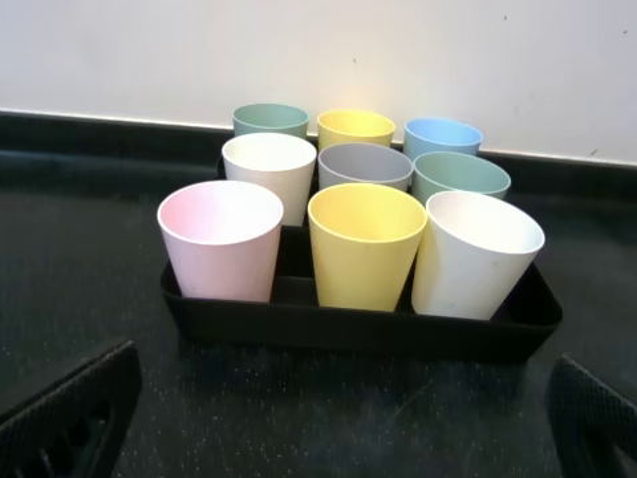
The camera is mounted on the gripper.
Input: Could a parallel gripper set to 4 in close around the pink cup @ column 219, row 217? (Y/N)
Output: Y
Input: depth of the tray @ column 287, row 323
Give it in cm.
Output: 27.9 cm
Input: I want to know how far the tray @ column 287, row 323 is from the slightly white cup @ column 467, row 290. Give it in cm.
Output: 11.6 cm
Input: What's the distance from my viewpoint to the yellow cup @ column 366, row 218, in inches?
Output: 12.5 in
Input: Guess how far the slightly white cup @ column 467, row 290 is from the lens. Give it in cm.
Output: 27.0 cm
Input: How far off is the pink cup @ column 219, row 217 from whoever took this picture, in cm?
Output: 30.2 cm
